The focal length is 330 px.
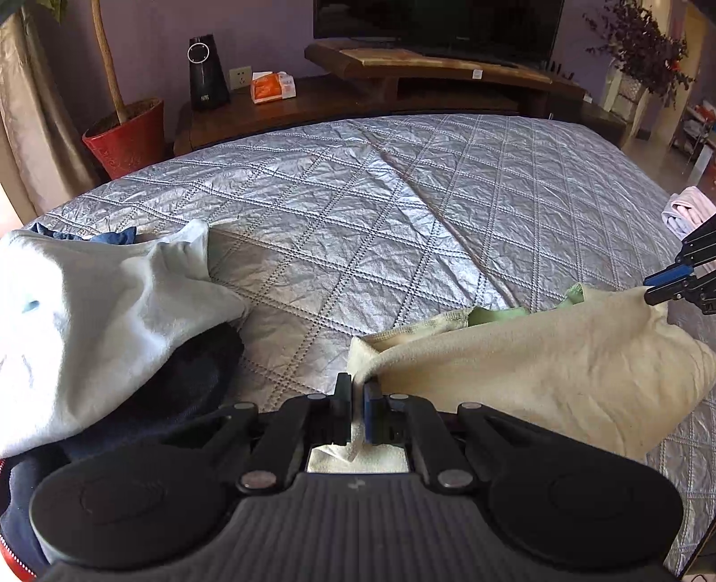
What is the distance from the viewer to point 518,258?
281 mm

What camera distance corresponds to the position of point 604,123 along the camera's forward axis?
1.242 meters

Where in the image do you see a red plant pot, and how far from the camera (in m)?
(125, 139), 0.627 m

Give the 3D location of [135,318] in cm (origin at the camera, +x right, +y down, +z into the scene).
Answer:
(-12.4, 0.9, 15.9)

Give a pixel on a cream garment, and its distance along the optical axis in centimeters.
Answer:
(537, 358), 17.6 centimeters

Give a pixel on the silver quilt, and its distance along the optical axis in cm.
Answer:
(358,215), 30.5 cm

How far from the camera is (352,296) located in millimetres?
248

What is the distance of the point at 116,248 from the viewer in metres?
0.217

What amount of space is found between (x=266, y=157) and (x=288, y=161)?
3.1 cm

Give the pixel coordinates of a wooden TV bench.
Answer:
(402, 80)

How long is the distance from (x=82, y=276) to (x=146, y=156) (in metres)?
0.787

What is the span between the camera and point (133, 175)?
14.21 inches

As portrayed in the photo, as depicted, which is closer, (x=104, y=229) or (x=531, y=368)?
(x=531, y=368)

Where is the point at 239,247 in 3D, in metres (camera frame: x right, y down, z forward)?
(-0.101, -0.049, 0.276)

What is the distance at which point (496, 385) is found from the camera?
169 mm

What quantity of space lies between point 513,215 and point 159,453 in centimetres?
36.3

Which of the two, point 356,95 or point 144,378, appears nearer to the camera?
point 144,378

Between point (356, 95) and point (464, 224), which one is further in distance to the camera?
point (356, 95)

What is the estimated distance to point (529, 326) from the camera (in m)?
0.173

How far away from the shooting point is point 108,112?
30.98 inches

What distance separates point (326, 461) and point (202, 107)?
1.079 meters
